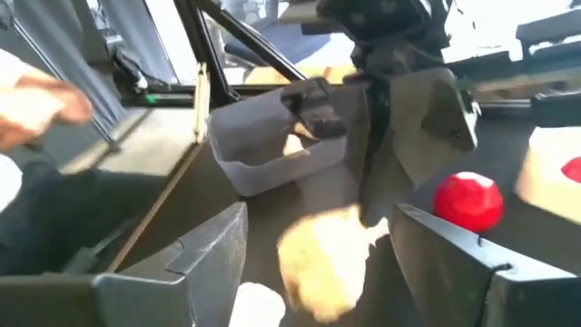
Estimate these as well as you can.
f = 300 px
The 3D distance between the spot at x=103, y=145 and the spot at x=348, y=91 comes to 96.1 in.
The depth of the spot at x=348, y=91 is 7.2 in.
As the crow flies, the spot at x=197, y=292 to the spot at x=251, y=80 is 26.4 in.
